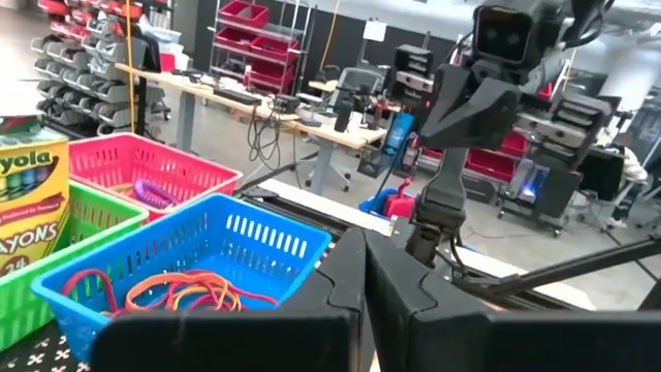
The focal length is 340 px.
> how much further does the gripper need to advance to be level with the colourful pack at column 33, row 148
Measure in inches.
4.0 inches
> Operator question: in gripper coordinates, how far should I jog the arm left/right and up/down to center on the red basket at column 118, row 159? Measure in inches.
9.6 inches to the left and 1.5 inches down
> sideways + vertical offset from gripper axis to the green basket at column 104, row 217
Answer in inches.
7.1 inches to the left and 1.9 inches down
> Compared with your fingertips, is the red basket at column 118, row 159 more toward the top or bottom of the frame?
Top
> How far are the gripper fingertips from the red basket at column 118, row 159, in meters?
0.353 meters
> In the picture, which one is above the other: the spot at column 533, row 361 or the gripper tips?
The gripper tips
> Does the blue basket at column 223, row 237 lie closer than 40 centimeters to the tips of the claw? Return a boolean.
True
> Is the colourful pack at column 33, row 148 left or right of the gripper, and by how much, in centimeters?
19.4 centimeters to the left
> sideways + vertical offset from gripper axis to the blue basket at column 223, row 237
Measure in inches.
4.2 inches to the left and 3.4 inches down
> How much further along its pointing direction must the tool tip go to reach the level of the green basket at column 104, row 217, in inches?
5.0 inches
